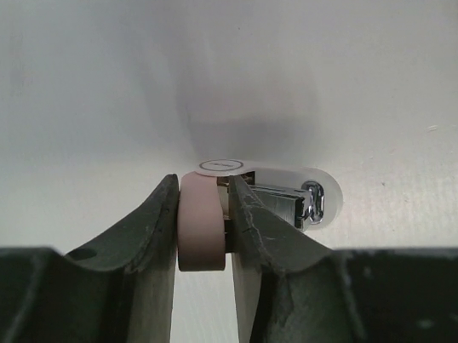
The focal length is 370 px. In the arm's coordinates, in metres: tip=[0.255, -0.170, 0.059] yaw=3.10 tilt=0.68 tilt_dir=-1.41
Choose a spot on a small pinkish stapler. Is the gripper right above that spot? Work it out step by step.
Small pinkish stapler: at (201, 228)
Where the gripper would land: (203, 184)
Offset right in the image ≈ 0.006 m
Offset up in the image ≈ -0.001 m
Image right, in the arm's axes = (cos(yaw), sin(yaw)) = (cos(3.10), sin(3.10)) = (-0.999, 0.042)
Image up, in the arm's axes = (-sin(yaw), cos(yaw)) = (-0.042, -0.999)
Move = offset right × image right + offset up × image up = 0.006 × (-0.999, 0.042) + (-0.001) × (-0.042, -0.999) = (-0.006, 0.001) m
Target = tip + move = (0.255, -0.170) + (-0.006, 0.001) = (0.249, -0.169) m
Length of the move = √((-0.006)² + 0.001²) = 0.006 m
Lined up (within 0.02 m)? 0.006 < 0.02, so yes
